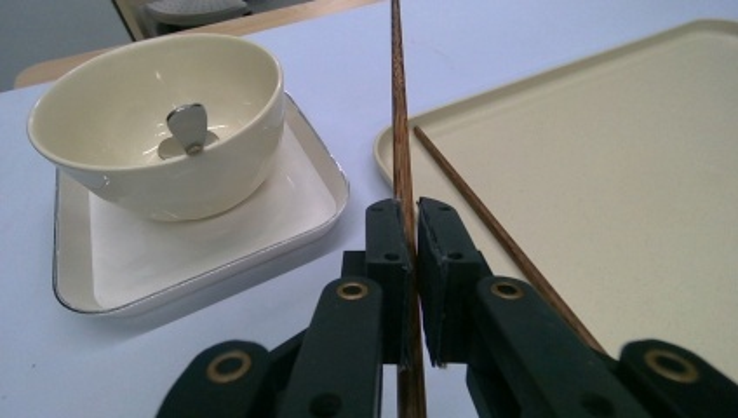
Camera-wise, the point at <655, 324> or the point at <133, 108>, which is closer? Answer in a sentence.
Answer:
The point at <655, 324> sits closer.
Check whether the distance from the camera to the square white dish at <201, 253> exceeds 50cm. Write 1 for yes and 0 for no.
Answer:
0
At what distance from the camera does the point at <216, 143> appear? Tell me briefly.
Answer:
Estimated at 16.1cm.
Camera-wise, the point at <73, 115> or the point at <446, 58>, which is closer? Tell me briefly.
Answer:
Closer: the point at <73, 115>
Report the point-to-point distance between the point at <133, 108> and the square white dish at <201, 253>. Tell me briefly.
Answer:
About 10.4cm, straight-line.
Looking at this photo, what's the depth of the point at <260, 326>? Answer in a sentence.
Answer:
Its depth is about 17.9cm.
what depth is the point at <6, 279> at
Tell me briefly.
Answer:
19.8cm.
